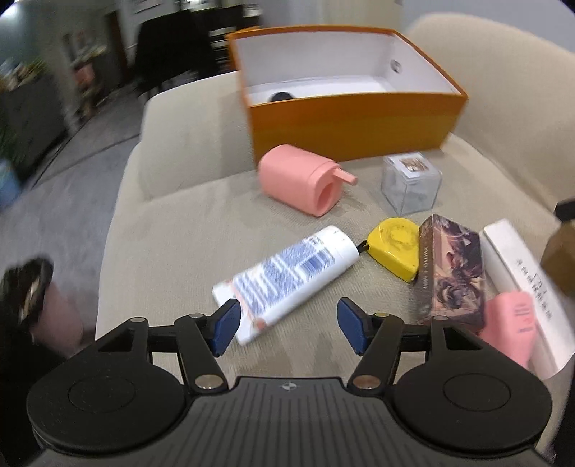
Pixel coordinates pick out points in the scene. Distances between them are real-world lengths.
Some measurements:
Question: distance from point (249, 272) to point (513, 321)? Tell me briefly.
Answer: approx 20.4 cm

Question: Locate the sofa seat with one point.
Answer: (172, 230)

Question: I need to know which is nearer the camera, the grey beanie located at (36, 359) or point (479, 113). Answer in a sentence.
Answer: I don't see a grey beanie.

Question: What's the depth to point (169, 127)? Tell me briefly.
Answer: Roughly 38.9 cm.

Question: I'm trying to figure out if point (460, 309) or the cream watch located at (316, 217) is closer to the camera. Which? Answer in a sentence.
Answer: I don't see a cream watch.

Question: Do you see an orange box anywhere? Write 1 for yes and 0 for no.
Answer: 1

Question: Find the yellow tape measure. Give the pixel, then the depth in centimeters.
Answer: (395, 248), 20.8 cm

